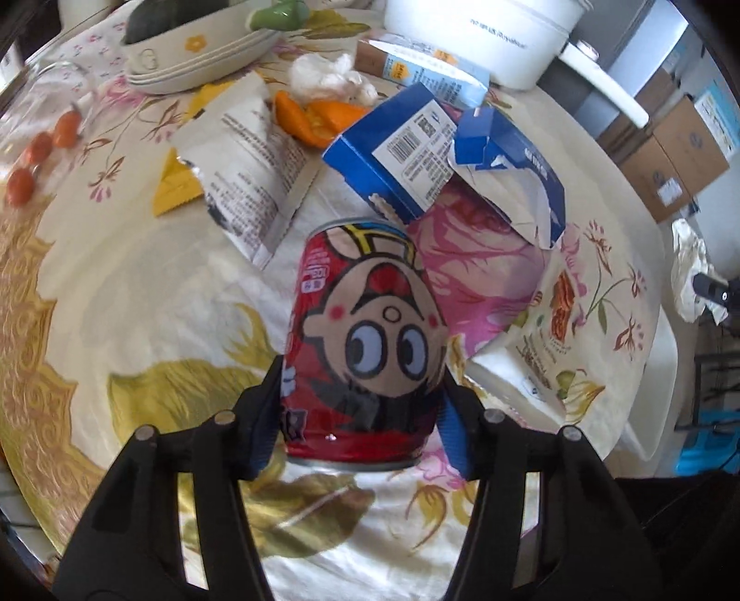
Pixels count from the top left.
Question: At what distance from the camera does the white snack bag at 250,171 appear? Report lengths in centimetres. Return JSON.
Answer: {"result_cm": 12.3}

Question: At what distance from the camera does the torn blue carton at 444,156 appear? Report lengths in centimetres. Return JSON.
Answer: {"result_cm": 14.3}

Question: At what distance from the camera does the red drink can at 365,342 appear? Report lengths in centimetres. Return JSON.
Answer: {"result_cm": 8.0}

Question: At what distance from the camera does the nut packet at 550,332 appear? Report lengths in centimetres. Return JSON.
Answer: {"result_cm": 13.6}

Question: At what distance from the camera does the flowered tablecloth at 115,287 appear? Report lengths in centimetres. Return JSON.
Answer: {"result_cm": 12.1}

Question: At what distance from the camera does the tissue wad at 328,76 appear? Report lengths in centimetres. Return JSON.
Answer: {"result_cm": 14.5}

